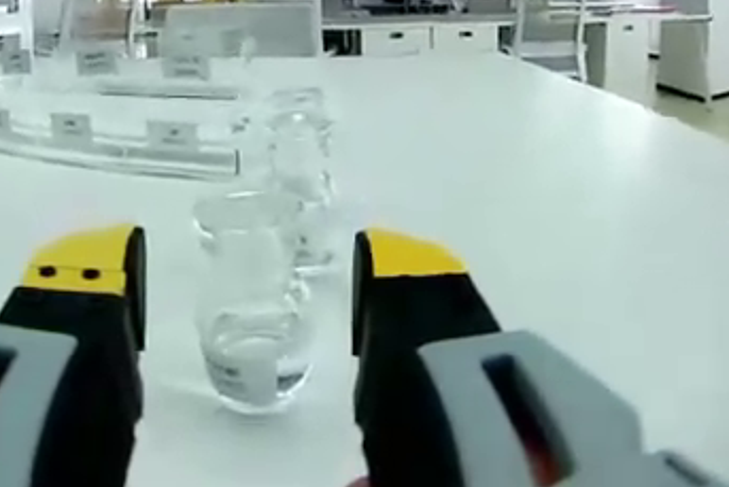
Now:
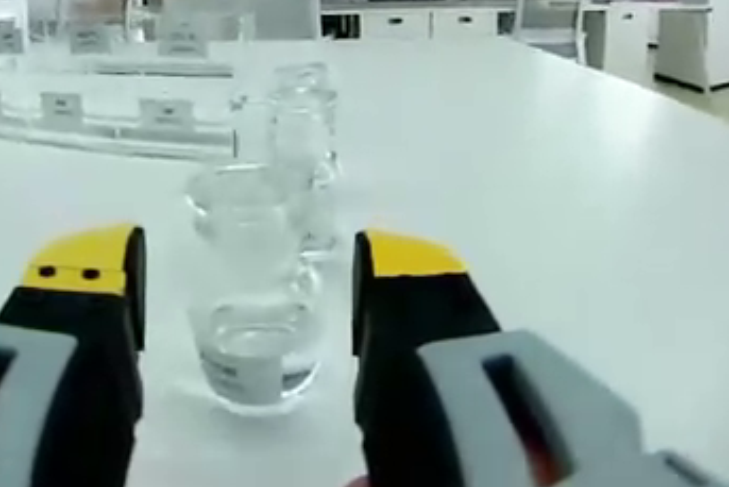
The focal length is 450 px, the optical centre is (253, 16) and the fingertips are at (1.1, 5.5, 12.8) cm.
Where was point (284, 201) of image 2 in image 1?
[278, 224]
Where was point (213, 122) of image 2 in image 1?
[216, 142]
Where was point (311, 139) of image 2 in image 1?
[307, 162]
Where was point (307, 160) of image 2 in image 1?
[303, 181]
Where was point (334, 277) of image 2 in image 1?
[326, 287]
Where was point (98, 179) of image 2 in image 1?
[106, 197]
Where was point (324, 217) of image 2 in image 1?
[317, 235]
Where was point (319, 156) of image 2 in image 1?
[314, 178]
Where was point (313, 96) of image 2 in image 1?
[309, 125]
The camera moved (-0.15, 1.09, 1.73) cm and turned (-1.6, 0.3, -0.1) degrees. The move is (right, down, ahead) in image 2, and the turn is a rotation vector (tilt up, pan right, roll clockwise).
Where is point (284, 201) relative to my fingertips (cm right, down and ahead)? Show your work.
Match in image 1: (278, 224)
Lens distortion: too large to triangulate
Estimated depth ≈ 12.8 cm
Right of the camera ≈ 0.9 cm
Down from the camera ≈ 5.6 cm
From the fingertips = (right, down, depth) - fingertips = (0.9, 5.6, 12.8) - (1.1, 5.5, 12.8) = (-0.2, 0.1, 0.0) cm
Between the fingers? yes
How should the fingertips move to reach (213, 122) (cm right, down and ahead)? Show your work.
Match in image 1: (216, 142)
Lens distortion: small
With the camera's turn undone = (216, 142) rotated by (1.6, -0.3, 0.1) degrees = (214, 129)
Shift in y = 129 - 122 = 7 px, too small to triangulate
Estimated depth ≈ 38.8 cm
Right of the camera ≈ -3.5 cm
Down from the camera ≈ 9.4 cm
From the fingertips = (right, down, depth) - fingertips = (-3.5, 9.4, 38.8) - (1.1, 5.5, 12.8) = (-4.6, 3.9, 26.0) cm
Between the fingers? no
